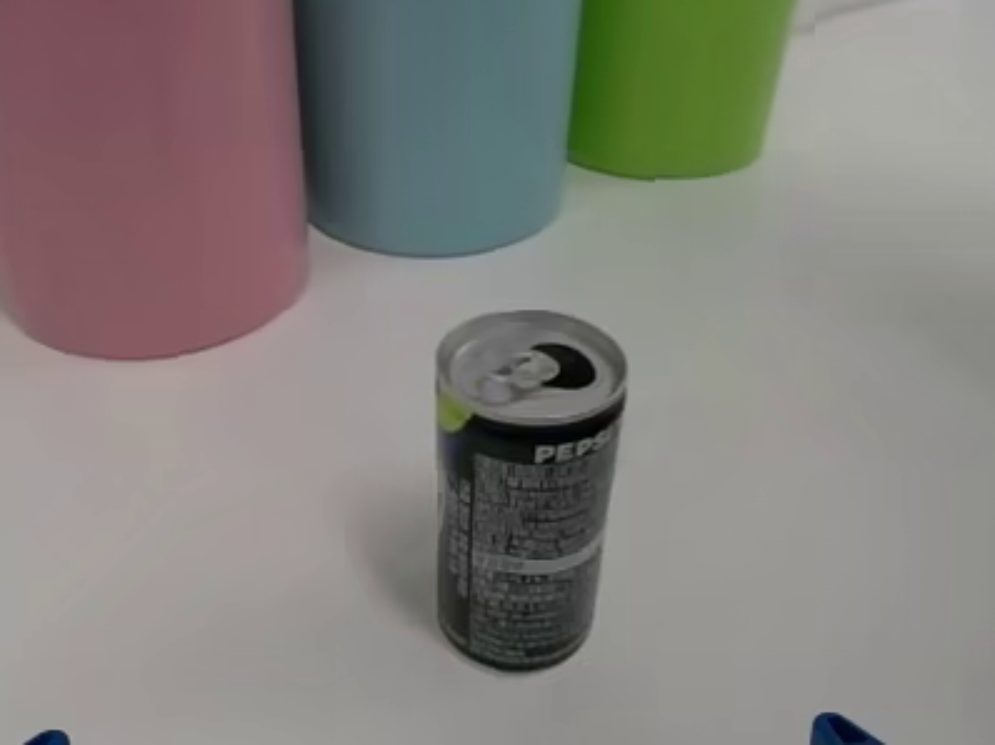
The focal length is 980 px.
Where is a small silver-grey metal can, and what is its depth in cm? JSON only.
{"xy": [531, 493], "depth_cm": 26.4}
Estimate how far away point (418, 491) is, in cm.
37.8
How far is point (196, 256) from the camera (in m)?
0.423
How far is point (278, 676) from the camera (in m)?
0.311
